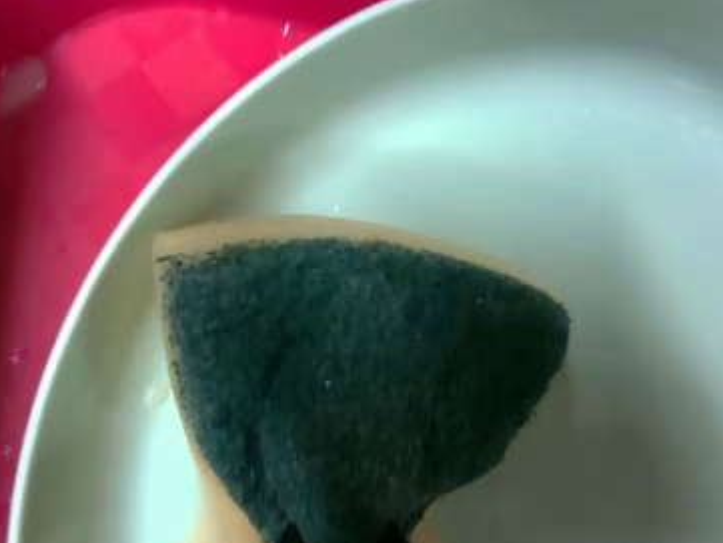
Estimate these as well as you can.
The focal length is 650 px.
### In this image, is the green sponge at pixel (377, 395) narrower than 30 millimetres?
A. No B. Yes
A. No

